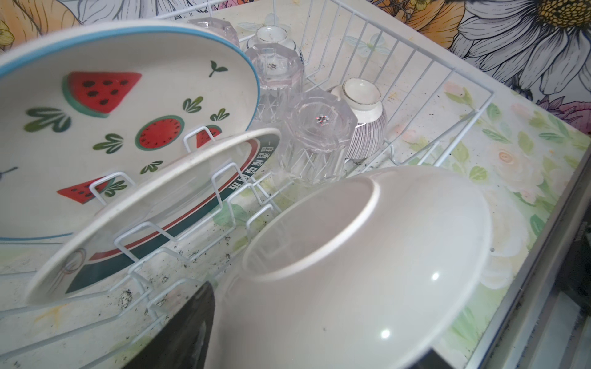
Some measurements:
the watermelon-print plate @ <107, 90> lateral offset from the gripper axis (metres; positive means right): -0.099
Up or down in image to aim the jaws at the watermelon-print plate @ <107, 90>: up
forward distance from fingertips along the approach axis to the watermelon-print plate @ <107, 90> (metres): 0.063
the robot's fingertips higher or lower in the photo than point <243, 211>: lower
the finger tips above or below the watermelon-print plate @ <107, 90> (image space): below
